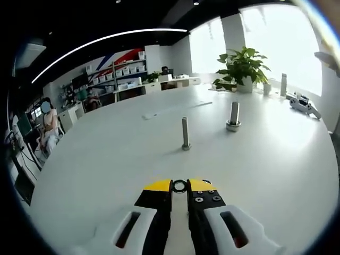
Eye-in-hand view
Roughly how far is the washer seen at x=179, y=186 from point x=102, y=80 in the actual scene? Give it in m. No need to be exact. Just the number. 4.8
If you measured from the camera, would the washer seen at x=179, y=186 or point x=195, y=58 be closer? washer seen at x=179, y=186
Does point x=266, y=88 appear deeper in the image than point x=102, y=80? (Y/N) N
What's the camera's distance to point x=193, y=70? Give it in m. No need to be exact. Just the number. 3.6
